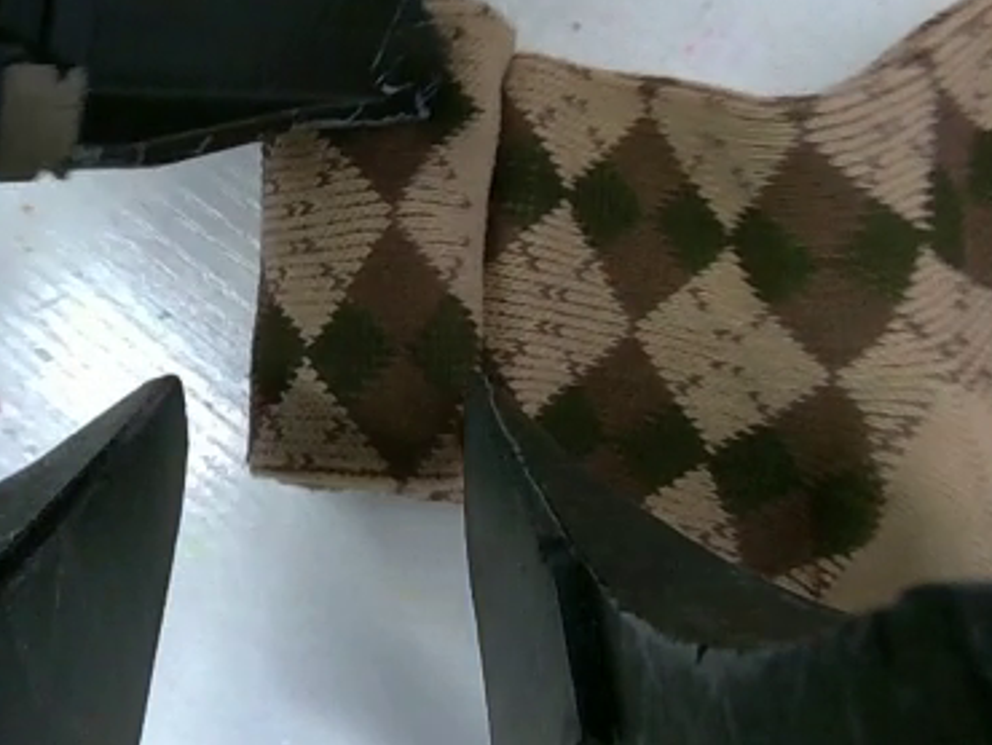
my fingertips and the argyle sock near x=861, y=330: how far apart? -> I'd put it at 0.083 m.
